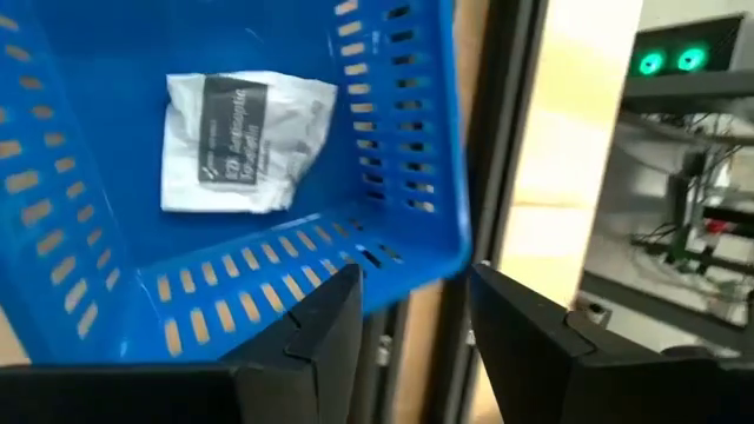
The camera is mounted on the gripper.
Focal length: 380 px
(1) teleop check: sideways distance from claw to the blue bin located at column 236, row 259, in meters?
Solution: 0.064 meters left or so.
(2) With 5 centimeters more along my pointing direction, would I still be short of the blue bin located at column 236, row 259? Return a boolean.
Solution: False
